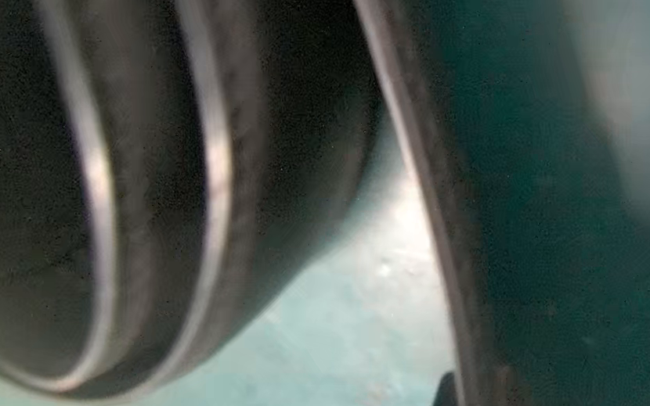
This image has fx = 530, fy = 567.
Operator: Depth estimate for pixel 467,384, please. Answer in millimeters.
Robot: 71 millimeters
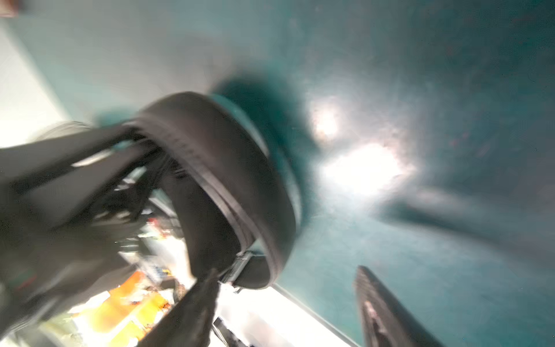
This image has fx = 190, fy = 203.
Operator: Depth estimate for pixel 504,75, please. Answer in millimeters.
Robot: 61 millimeters
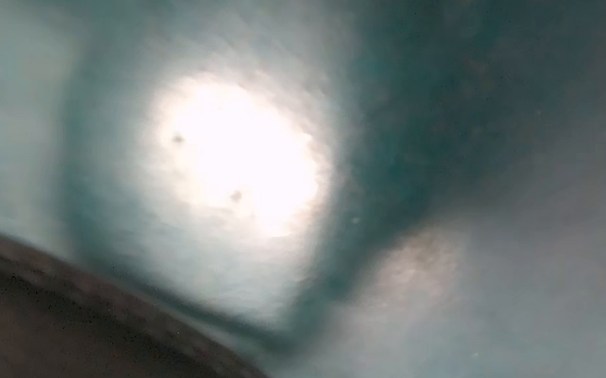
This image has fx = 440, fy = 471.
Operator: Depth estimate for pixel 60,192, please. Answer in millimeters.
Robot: 117 millimeters
